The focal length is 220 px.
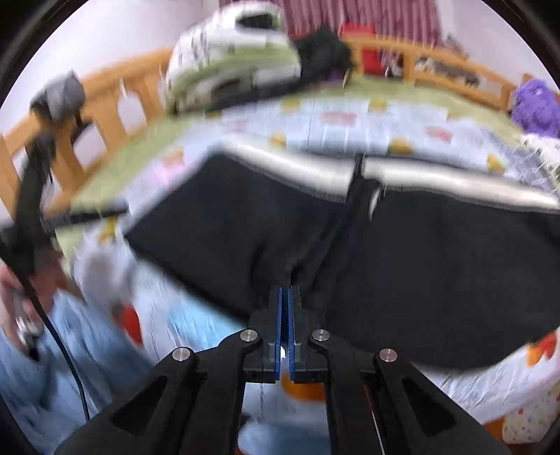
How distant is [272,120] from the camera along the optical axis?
480 millimetres

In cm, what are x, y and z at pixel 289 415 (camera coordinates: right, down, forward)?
(0.4, 13.1, 12.0)

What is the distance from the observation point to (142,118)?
0.71 metres

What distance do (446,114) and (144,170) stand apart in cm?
84.2

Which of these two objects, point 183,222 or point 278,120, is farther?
point 278,120

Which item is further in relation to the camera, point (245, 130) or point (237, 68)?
point (237, 68)

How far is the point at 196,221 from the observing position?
0.719 feet

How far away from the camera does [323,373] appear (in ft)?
0.21

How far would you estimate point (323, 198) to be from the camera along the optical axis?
0.776 ft

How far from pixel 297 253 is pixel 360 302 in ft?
0.22

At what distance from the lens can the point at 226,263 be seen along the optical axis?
7.38 inches

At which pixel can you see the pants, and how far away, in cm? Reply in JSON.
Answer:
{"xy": [438, 263], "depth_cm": 15.8}

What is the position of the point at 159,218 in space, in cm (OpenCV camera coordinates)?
(-14.9, -2.4, 22.5)

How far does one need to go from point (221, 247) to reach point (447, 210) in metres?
0.25

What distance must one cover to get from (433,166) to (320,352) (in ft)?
1.05

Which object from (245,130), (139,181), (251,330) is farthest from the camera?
(245,130)

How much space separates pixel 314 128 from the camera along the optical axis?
1.350 feet

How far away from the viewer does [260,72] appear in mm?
572
